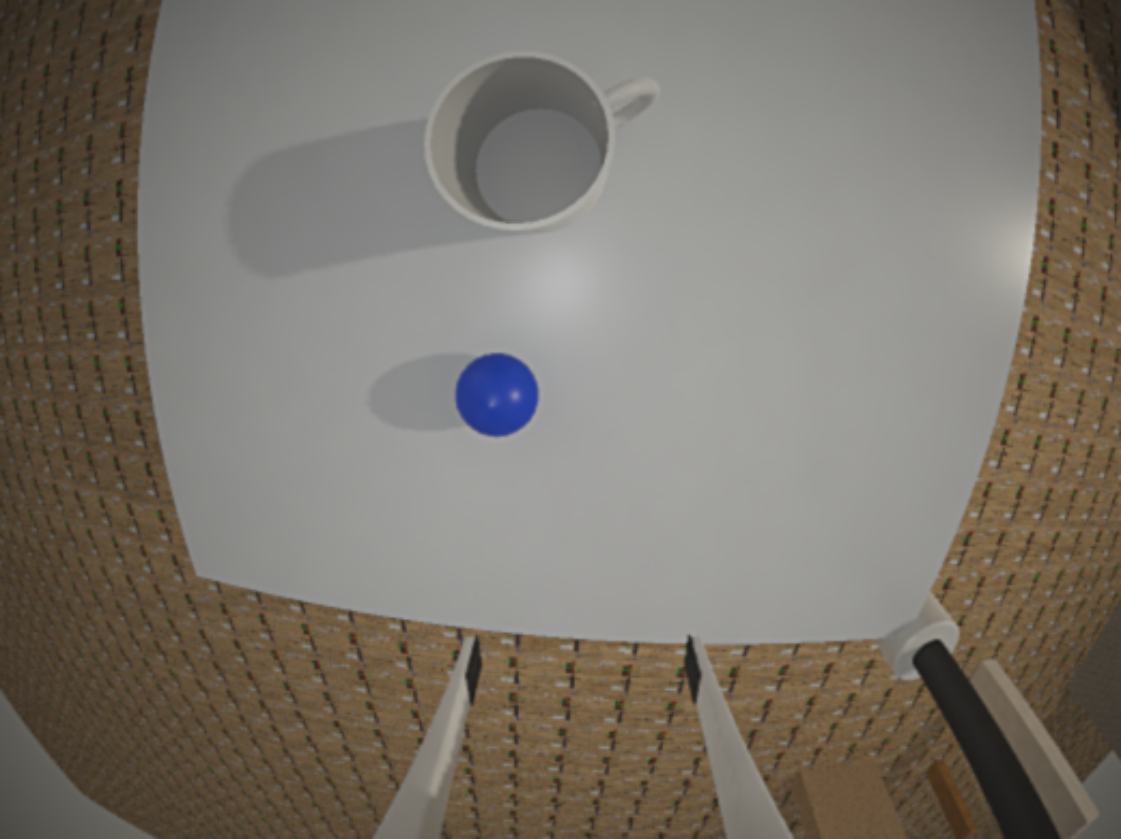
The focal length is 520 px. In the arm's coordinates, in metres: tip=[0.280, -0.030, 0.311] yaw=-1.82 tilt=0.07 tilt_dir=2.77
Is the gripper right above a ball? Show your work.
Ball: pixel (495, 394)
Spot straight below the gripper: (585, 420)
Error right in the picture ≈ -0.055 m
Error up in the picture ≈ 0.038 m
Picture right, in the arm's axes = (cos(yaw), sin(yaw)) = (cos(-1.82), sin(-1.82)) = (-0.247, -0.969)
Picture up, in the arm's axes = (-sin(yaw), cos(yaw)) = (0.969, -0.247)
Move = error right * picture right + error up * picture up = -0.055 * (-0.247, -0.969) + 0.038 * (0.969, -0.247) = (0.050, 0.044) m
Target = tip + move = (0.280, -0.030) + (0.050, 0.044) = (0.330, 0.014) m
Length of the move = sqrt(0.050^2 + 0.044^2) = 0.067 m
Lined up (within 0.02 m)? 0.067 >= 0.02, so no
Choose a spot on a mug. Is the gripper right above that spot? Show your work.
Mug: pixel (528, 140)
Spot straight below the gripper: (585, 420)
Error right in the picture ≈ -0.036 m
Error up in the picture ≈ 0.199 m
Picture right, in the arm's axes = (cos(yaw), sin(yaw)) = (cos(-1.82), sin(-1.82)) = (-0.247, -0.969)
Picture up, in the arm's axes = (-sin(yaw), cos(yaw)) = (0.969, -0.247)
Move = error right * picture right + error up * picture up = -0.036 * (-0.247, -0.969) + 0.199 * (0.969, -0.247) = (0.202, -0.014) m
Target = tip + move = (0.280, -0.030) + (0.202, -0.014) = (0.482, -0.044) m
Length of the move = sqrt(0.202^2 + (-0.014)^2) = 0.202 m
Lined up (within 0.02 m)? 0.202 >= 0.02, so no
